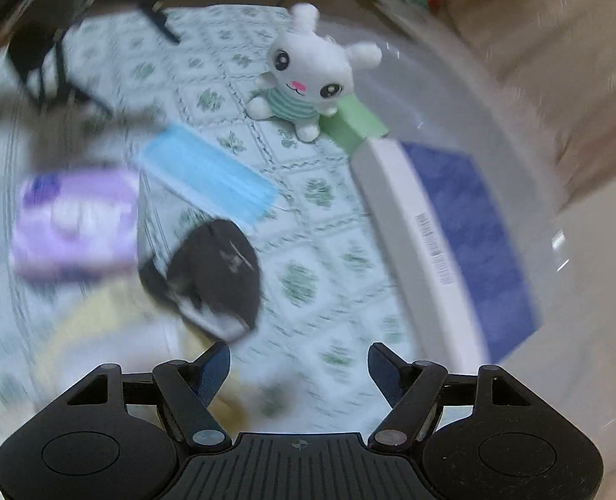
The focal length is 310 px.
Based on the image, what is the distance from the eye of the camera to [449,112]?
2.380ft

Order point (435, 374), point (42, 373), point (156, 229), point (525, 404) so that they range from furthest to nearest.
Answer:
1. point (156, 229)
2. point (42, 373)
3. point (435, 374)
4. point (525, 404)

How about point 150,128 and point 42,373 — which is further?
point 150,128

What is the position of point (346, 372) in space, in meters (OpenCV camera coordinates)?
(0.043, 0.134, 0.321)

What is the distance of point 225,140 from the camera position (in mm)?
389

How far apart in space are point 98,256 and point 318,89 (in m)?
0.31

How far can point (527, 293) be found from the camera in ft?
1.46

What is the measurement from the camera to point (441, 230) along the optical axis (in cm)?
39.4

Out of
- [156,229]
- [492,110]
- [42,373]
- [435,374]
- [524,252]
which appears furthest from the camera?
[492,110]

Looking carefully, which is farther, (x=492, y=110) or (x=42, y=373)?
(x=492, y=110)

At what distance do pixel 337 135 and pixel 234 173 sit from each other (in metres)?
0.18

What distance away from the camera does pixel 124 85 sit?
14.08 inches

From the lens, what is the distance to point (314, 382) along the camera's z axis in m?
0.30

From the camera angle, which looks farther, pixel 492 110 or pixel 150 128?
pixel 492 110

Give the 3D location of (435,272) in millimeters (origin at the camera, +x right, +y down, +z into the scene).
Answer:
(155, 25, 355)

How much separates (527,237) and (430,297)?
50.8cm

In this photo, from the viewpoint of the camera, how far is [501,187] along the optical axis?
67.6cm

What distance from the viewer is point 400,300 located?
0.39 meters

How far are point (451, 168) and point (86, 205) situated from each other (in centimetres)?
51.7

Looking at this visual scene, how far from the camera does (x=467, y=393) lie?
0.08m

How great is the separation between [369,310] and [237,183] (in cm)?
22.3

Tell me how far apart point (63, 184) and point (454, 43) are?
188.9cm

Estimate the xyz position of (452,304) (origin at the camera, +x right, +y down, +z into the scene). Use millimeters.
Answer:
(178, 64, 347)
